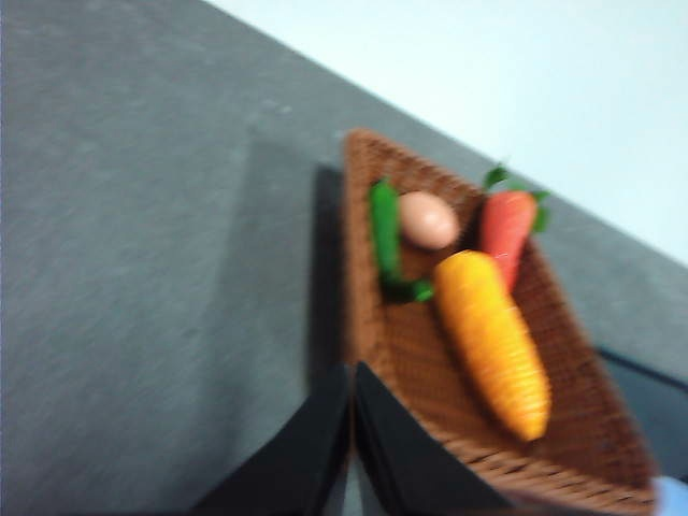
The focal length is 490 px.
* **pinkish egg (x, y):** (429, 220)
* **depth reading for the brown wicker basket at (586, 431):** 30.7 cm
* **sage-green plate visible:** no
* **yellow-orange ridged corn position in the image:** (495, 339)
* **the green pod z-depth:** 36.8 cm
